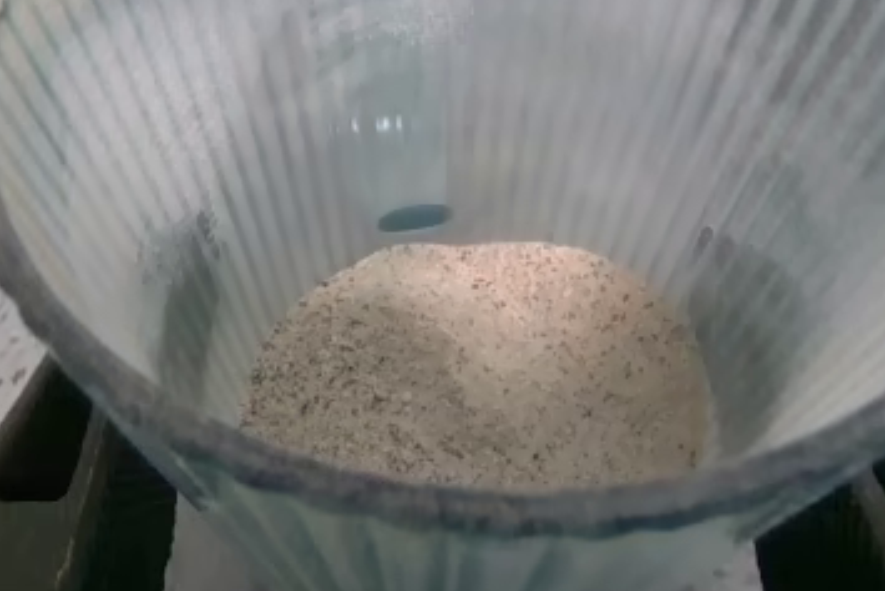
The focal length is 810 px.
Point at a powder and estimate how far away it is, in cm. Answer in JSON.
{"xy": [484, 365], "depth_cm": 15.7}
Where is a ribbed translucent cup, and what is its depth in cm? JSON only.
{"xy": [552, 56], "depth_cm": 13.5}
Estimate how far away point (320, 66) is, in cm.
13.3
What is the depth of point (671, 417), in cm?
14.5
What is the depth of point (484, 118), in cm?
14.7
